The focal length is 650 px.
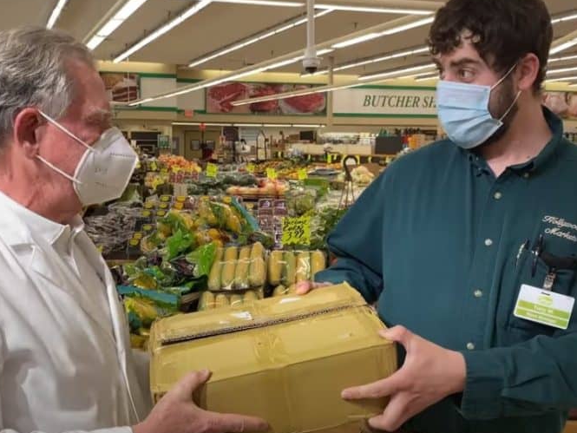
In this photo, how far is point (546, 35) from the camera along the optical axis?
5.32ft

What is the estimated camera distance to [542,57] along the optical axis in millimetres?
1644

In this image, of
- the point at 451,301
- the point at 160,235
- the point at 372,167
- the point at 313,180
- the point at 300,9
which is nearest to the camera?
the point at 451,301

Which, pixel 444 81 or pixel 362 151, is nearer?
pixel 444 81

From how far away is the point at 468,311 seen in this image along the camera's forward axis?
1.57 metres

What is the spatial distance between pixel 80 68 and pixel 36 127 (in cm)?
16

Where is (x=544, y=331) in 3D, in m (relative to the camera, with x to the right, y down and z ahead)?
(0.58, 0.26, 1.50)

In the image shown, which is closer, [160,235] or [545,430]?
[545,430]

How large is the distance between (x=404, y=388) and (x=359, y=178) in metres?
7.37

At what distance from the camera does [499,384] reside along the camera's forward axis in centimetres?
134

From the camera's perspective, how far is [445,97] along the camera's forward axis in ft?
5.67

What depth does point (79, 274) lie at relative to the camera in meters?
1.51

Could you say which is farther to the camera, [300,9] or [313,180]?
[300,9]

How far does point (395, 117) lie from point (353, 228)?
23.1m

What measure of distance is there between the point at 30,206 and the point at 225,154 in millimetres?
19543

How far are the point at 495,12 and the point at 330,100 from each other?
69.8ft

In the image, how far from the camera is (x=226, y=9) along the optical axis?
13.3 meters

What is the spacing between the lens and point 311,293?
1659mm

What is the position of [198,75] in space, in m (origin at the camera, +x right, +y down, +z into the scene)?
(-3.15, -4.90, 22.69)

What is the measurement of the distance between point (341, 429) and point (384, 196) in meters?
1.29

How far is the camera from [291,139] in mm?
21694

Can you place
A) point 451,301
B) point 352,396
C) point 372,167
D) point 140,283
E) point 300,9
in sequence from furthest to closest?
point 300,9, point 372,167, point 140,283, point 451,301, point 352,396

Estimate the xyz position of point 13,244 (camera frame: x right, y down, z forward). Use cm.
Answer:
(-58, 6, 135)
